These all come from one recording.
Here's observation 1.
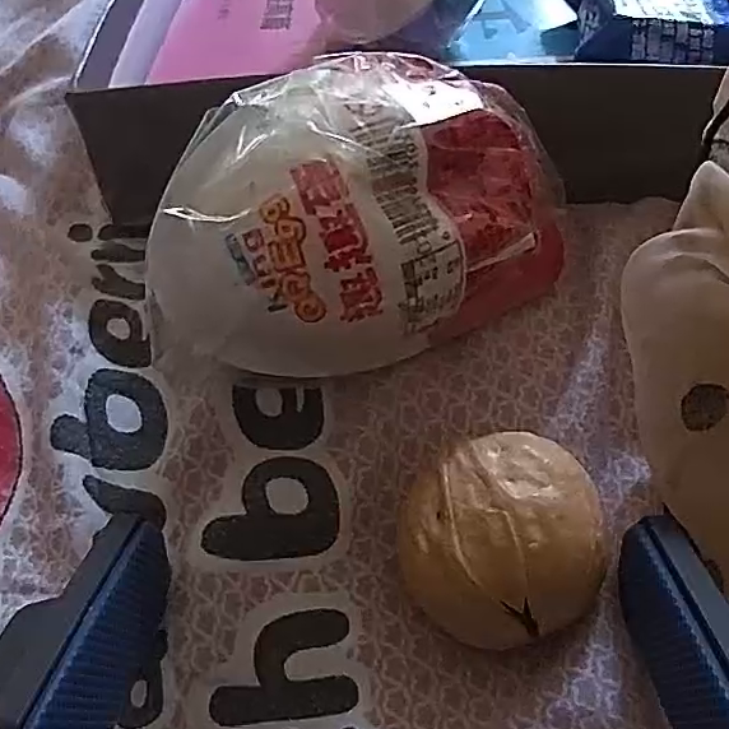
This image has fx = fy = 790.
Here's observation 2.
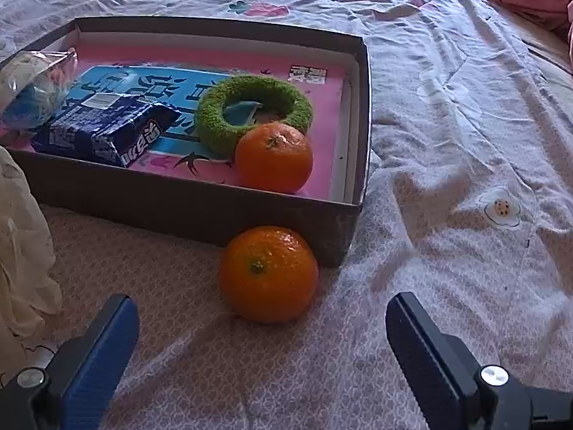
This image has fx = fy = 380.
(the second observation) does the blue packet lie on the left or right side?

left

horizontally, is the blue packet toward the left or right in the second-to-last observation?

right

